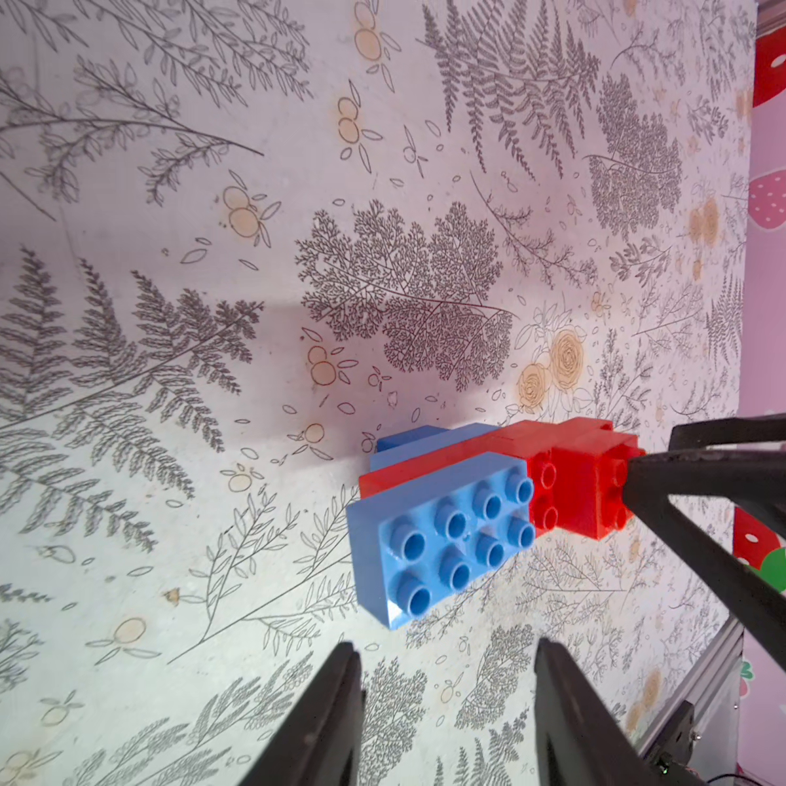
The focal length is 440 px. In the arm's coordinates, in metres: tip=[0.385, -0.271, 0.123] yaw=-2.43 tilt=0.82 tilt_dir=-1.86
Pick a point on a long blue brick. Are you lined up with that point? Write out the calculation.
Long blue brick: at (448, 545)
Going straight down, the gripper lands at: (365, 595)
Error right in the picture ≈ 0.026 m
Error up in the picture ≈ 0.010 m
Picture right, in the arm's axes = (cos(yaw), sin(yaw)) = (cos(-2.43), sin(-2.43)) = (-0.757, -0.653)
Picture up, in the arm's axes = (-sin(yaw), cos(yaw)) = (0.653, -0.757)
Move = error right · picture right + error up · picture up = 0.026 · (-0.757, -0.653) + 0.010 · (0.653, -0.757) = (-0.013, -0.025) m
New position = tip + move = (0.385, -0.271) + (-0.013, -0.025) = (0.372, -0.296) m
Distance to move = √((-0.013)² + (-0.025)²) = 0.028 m
Lined up (within 0.02 m)? 0.028 ≥ 0.02, so no
